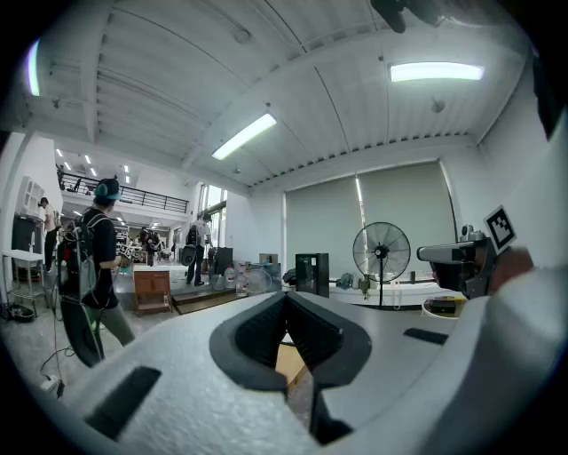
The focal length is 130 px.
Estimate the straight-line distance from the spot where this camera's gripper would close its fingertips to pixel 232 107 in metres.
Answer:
2.073

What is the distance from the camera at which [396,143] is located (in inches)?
71.01

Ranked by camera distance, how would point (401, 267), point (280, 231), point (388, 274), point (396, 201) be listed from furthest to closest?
point (280, 231)
point (396, 201)
point (388, 274)
point (401, 267)

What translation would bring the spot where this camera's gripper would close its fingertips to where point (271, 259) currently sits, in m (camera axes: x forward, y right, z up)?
(3.019, -0.306, -0.746)

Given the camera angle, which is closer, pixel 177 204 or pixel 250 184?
pixel 250 184

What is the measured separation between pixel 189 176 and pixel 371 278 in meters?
3.851

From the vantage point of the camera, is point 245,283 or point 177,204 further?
point 177,204

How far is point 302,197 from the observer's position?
314.5 cm

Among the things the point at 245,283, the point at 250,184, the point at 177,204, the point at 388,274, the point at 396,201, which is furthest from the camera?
the point at 177,204

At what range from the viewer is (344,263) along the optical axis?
7.973 feet

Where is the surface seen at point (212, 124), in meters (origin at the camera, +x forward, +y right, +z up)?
(1.528, -1.026, 1.459)

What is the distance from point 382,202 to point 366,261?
4.197 feet

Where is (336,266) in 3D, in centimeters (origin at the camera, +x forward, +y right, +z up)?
(250.9, 106.3, -81.1)

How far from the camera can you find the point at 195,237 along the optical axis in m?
2.765

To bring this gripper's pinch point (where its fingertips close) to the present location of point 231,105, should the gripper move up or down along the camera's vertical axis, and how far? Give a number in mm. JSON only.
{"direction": "up", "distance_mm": 1561}

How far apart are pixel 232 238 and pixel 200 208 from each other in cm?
408.7

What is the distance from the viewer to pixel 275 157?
253.1 cm

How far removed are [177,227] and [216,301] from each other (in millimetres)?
6531

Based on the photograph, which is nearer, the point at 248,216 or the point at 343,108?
the point at 343,108

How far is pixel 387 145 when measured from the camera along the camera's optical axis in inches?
74.87

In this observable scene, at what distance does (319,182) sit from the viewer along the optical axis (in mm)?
2893

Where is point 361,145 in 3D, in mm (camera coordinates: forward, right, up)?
(2053, 1445, 1489)

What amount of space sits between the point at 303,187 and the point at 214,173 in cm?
219.1

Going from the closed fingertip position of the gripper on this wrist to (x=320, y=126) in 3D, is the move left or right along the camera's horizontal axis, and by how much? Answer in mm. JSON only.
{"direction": "right", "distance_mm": 558}

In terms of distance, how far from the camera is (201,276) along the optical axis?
347.0 cm

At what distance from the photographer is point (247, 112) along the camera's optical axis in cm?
144.9

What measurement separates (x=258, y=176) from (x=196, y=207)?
528.0cm
